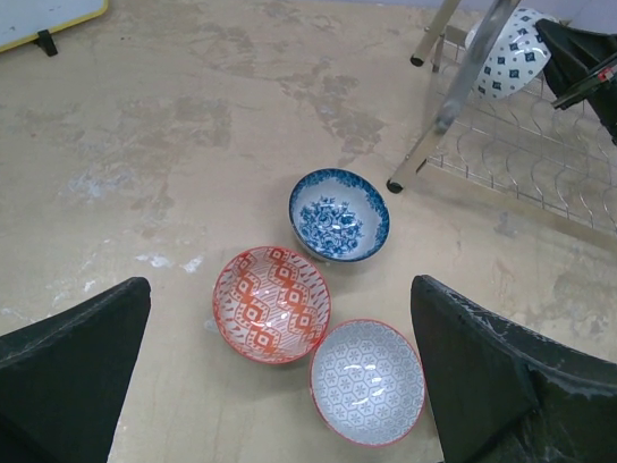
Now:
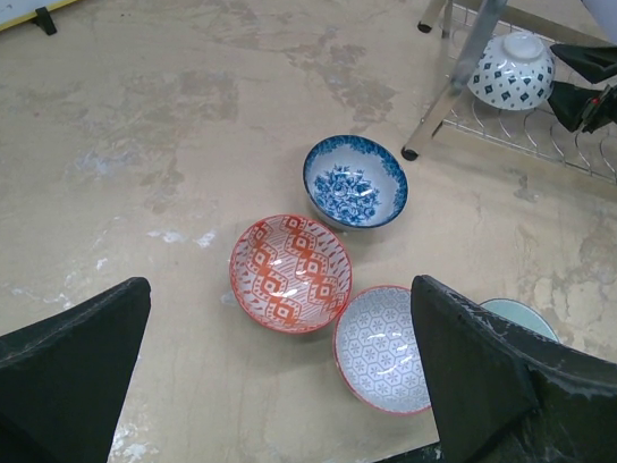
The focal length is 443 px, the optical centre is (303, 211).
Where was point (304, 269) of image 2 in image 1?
[286, 298]
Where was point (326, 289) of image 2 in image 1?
[305, 319]
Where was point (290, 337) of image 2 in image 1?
[269, 366]
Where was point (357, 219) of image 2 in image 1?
[340, 250]
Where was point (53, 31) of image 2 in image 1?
[54, 52]
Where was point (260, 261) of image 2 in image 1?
[243, 289]
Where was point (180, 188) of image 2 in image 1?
[170, 214]
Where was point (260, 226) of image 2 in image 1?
[244, 256]
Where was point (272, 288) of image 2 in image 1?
[254, 316]
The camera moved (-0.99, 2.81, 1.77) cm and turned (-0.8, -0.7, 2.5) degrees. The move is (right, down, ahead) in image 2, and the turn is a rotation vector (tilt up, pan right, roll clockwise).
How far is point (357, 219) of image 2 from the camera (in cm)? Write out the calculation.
Same point in image 1: (340, 250)
Lens distortion: small
Corrected for the turn = (340, 250) rotated by (0.8, 0.7, -2.5) degrees = (347, 242)
Shift in y = 242 - 219 = 23 px
Pixels from centre = 242 - 211 = 31 px
Depth = (focal length · move down - pixels from centre · move ahead) / shift = (443 · 2.81 - 31 · 1.77) / 23 = (1244.83 - 54.87) / 23 = 1189.96 / 23 = 51.7 cm
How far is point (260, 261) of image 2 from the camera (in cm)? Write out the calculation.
Same point in image 1: (243, 289)
Lens distortion: small
Corrected for the turn = (243, 289) rotated by (0.8, 0.7, -2.5) degrees = (252, 285)
Shift in y = 285 - 261 = 24 px
Pixels from centre = 285 - 211 = 74 px
Depth = (focal length · move down - pixels from centre · move ahead) / shift = (443 · 2.81 - 74 · 1.77) / 24 = (1244.83 - 130.98) / 24 = 1113.85 / 24 = 46.4 cm
